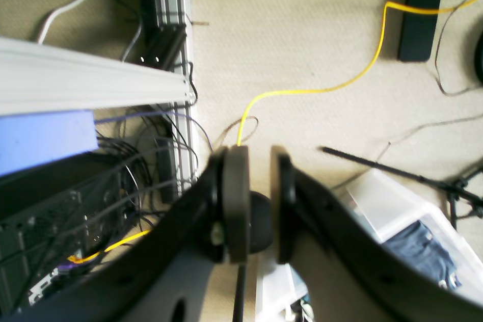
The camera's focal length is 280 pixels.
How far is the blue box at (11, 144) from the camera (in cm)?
20.4
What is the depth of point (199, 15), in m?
0.735
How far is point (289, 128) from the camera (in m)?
0.828
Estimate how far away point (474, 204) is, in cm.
76.0
